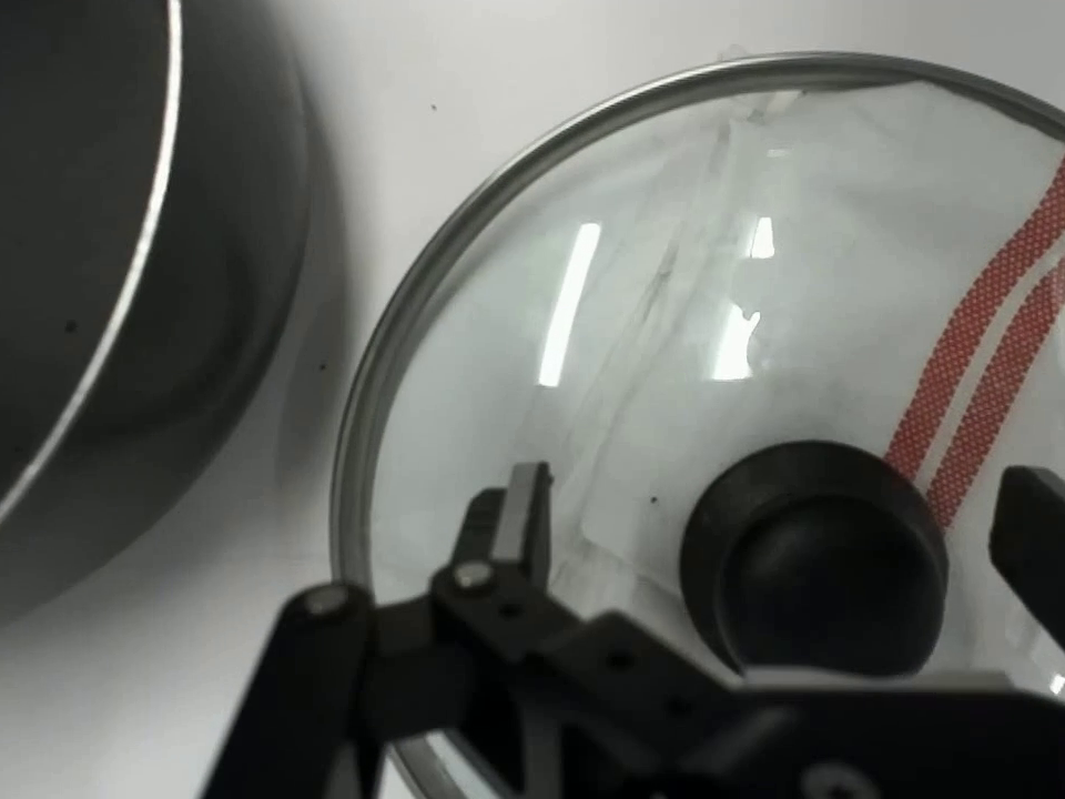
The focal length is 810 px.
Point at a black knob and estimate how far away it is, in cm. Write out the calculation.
Location: (825, 578)
Opposite edges: (681, 550), (948, 563)
Size in pixels = √((948 − 681)² + (563 − 550)²) = 267 px
True size ≈ 6.0 cm
Distance = focal length × true size / size in pixels = 810 × 6.0 / 267 = 18.2 cm
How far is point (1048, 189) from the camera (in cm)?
20.3
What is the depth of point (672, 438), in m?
0.217
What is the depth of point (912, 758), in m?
0.086
